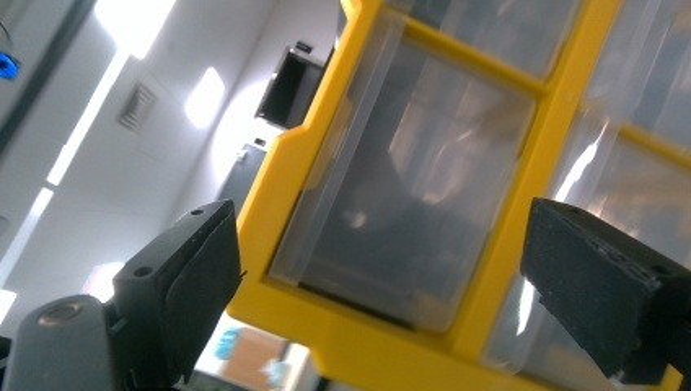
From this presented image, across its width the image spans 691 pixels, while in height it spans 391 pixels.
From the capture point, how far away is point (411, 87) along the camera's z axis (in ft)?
0.491

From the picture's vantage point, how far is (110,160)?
2537 millimetres

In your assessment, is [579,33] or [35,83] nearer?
[579,33]

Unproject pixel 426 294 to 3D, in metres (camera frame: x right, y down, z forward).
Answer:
(0.034, 0.042, 0.150)

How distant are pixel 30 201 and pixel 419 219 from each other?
2638mm

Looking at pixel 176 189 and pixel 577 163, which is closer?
pixel 577 163

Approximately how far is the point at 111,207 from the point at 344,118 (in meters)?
3.185

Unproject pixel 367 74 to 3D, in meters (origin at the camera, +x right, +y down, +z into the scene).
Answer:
(0.008, -0.048, 0.139)

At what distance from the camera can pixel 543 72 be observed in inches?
6.26

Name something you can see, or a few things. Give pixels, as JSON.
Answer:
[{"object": "clear plastic drawer", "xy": [408, 171]}]

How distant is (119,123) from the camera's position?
8.161 ft

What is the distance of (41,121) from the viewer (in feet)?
6.246

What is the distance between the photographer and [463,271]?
0.499 feet

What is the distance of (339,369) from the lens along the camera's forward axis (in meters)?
0.134

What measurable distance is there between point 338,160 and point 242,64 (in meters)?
4.211

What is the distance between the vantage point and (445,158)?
15.3 cm

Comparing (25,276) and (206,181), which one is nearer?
(25,276)

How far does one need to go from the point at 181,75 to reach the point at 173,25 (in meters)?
0.441
